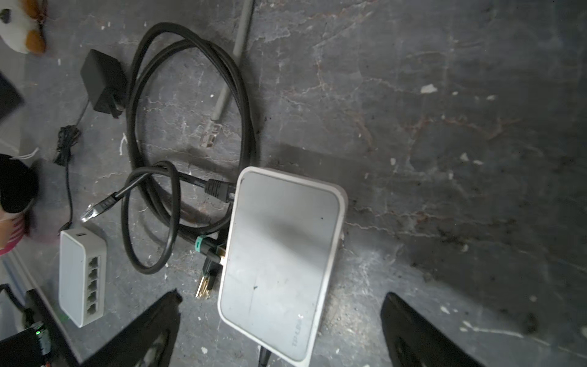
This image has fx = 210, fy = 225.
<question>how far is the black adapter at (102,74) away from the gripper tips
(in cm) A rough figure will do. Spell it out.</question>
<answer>Twenty-six centimetres.</answer>
